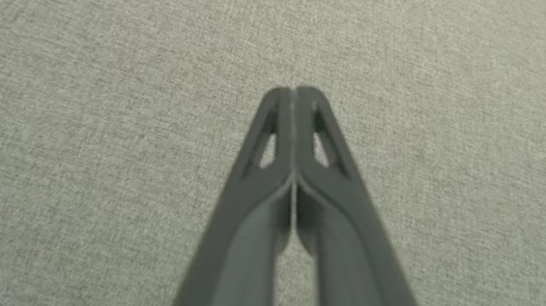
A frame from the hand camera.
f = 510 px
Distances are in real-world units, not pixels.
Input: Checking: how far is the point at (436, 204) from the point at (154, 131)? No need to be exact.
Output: About 12 cm apart.
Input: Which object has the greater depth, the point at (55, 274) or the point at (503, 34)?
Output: I think the point at (503, 34).
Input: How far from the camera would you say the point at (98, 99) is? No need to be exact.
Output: I'd say 18 cm.
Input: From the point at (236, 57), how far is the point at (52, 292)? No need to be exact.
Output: It comes to 11 cm.
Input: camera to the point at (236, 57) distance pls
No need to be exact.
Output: Approximately 21 cm.
